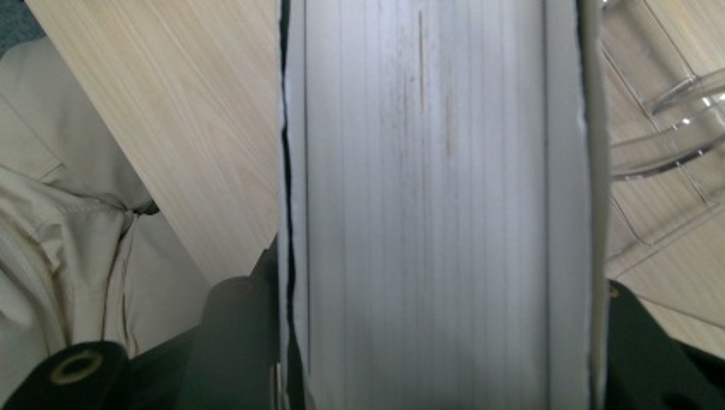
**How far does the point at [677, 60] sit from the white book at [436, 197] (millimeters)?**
317 mm

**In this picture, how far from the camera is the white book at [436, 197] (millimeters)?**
62 mm

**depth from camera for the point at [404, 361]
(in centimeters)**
6.3 cm

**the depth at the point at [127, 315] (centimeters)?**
35.1 cm

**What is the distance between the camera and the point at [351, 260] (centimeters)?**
6.4 cm

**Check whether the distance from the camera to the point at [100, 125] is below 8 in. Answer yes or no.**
no

